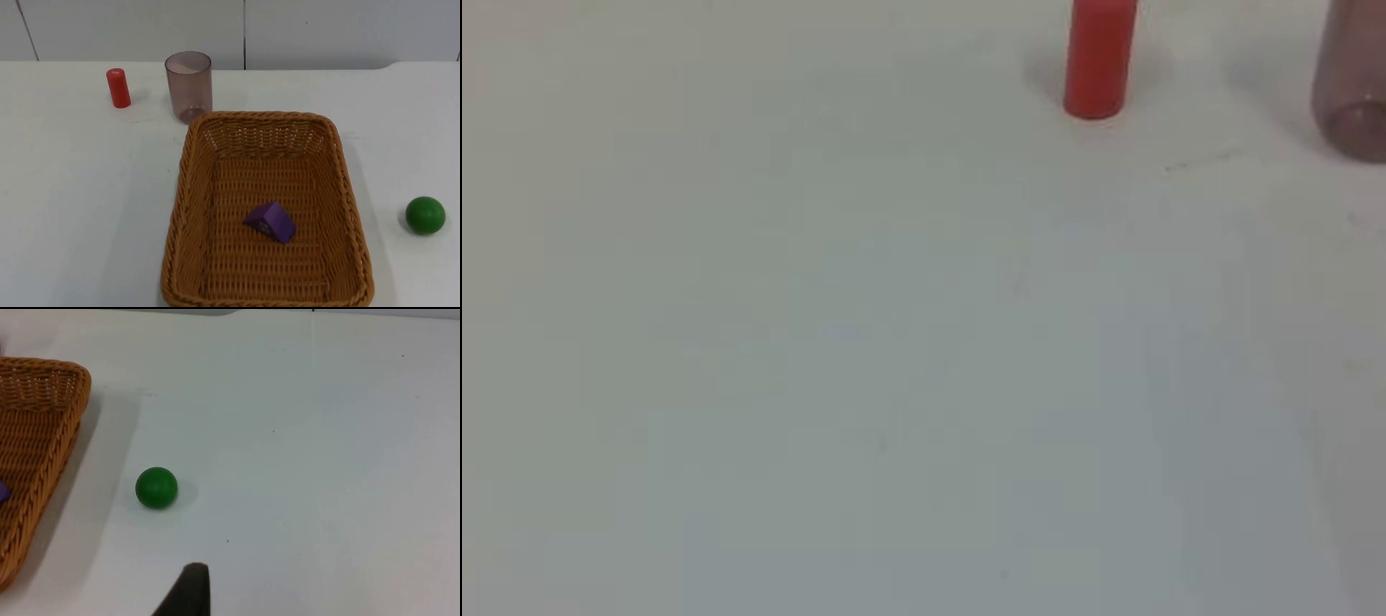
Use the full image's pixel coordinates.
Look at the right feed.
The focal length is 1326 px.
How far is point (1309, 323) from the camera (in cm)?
54.1
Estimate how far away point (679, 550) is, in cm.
48.6
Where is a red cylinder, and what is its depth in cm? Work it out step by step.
Location: (1100, 46)
Edge pixels: (1070, 43), (1130, 49)
Size in the image = √((1130 - 1070)² + (49 - 43)²) = 60 px
Physical size ≈ 2.7 cm
Depth = focal length · physical size / size in the image = 1326 · 2.7 / 60 = 59.7 cm
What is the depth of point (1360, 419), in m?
0.507
